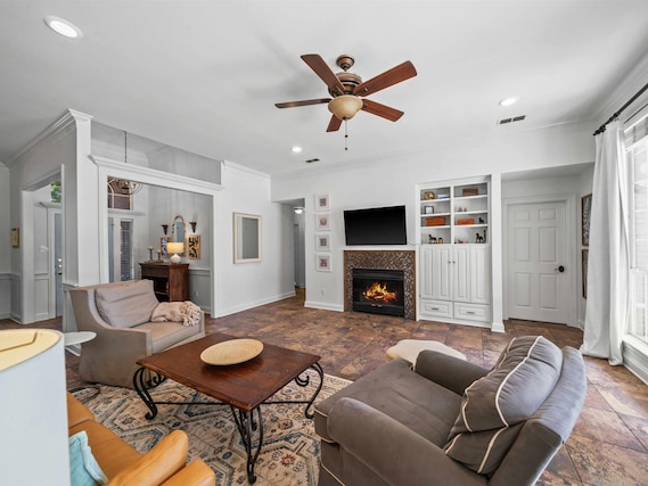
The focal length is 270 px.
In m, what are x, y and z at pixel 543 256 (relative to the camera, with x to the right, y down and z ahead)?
(3.42, 0.21, 4.13)

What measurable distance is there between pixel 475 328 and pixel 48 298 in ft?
23.1

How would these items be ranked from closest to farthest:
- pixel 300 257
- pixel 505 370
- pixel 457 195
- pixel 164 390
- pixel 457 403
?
pixel 505 370 → pixel 457 403 → pixel 164 390 → pixel 457 195 → pixel 300 257

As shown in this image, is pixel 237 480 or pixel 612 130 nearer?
pixel 237 480

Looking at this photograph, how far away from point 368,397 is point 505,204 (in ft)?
13.8

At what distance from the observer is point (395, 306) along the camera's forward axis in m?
4.68

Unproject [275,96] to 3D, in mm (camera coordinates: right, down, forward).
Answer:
(-486, -1482, 2794)

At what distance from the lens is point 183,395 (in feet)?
7.89

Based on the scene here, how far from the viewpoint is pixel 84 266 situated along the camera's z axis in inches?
129

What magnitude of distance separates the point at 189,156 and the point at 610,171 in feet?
17.9

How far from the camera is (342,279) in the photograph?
5251 mm

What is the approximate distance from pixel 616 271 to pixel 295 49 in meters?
3.74

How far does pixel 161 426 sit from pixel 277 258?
4.38 meters

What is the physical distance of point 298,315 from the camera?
4910mm

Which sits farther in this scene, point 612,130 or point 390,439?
point 612,130

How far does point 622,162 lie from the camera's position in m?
2.69

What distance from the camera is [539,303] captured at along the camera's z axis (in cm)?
419

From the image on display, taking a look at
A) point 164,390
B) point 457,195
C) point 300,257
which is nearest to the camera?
point 164,390

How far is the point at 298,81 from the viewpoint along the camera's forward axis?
8.33ft

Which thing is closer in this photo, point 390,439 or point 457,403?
point 390,439

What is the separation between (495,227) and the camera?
3859 mm

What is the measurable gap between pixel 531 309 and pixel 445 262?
1549mm

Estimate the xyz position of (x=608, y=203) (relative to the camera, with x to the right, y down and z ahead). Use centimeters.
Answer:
(302, -42, 278)
